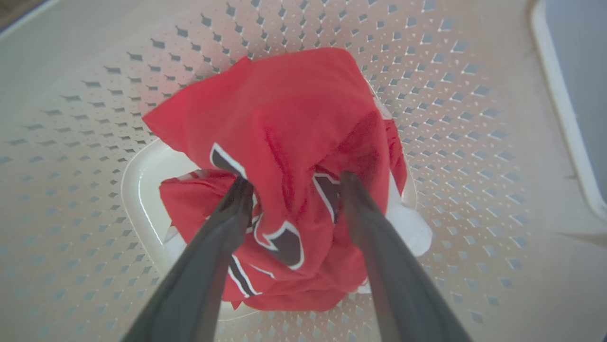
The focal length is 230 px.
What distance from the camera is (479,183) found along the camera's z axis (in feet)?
0.47

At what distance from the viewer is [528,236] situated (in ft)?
0.39

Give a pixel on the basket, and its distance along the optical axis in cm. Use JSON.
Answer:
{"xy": [474, 118], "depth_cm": 12.8}

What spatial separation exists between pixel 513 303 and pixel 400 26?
0.16 m

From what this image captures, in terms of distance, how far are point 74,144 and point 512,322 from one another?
281 millimetres

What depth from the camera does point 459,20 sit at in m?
0.10

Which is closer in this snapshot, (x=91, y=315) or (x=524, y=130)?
(x=524, y=130)

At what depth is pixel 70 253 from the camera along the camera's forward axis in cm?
15.4

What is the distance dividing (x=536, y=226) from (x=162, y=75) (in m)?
0.22

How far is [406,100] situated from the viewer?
170mm

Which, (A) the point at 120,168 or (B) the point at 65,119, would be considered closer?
(B) the point at 65,119

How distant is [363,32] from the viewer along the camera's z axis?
14.6cm

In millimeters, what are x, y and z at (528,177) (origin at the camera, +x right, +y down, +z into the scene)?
(112, 7, 111)

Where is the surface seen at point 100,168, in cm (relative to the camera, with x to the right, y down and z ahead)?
(-16.1, 0.3, 18.2)

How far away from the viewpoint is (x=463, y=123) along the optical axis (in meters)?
0.14

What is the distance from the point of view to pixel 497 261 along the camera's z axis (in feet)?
0.44

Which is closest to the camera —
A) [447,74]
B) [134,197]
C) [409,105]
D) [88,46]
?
[88,46]

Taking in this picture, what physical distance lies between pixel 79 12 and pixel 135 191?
174 millimetres

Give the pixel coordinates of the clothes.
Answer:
[284, 109]
